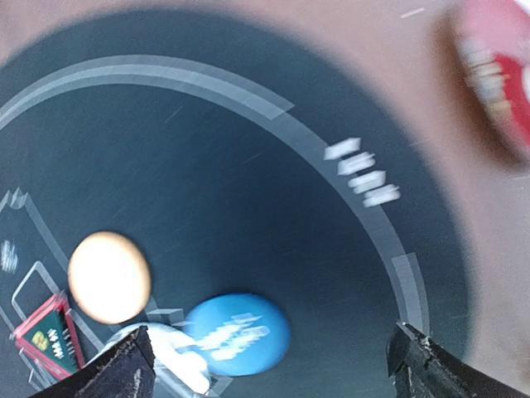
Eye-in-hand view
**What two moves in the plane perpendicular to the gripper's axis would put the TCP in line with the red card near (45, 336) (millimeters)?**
141 millimeters to the left; 41 millimeters down

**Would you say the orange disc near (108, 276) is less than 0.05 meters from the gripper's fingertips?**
no

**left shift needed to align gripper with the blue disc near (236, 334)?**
yes

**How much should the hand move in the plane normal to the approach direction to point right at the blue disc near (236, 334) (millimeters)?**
18 millimeters to the left; 30 millimeters down

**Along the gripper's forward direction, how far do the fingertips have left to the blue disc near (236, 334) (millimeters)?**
~29 millimeters

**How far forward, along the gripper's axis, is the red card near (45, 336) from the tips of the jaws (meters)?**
~0.013 meters

